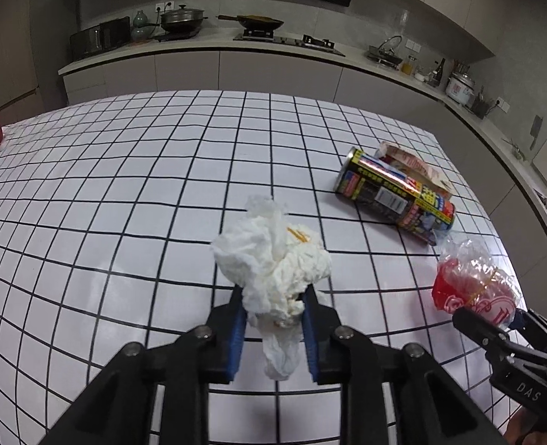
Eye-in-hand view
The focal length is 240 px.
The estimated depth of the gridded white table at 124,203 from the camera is 21.8cm.
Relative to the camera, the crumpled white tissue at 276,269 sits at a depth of 10.5cm.
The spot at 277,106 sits 39.8cm from the camera.
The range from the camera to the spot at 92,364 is 11.7cm.
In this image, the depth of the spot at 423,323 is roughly 17.7cm.
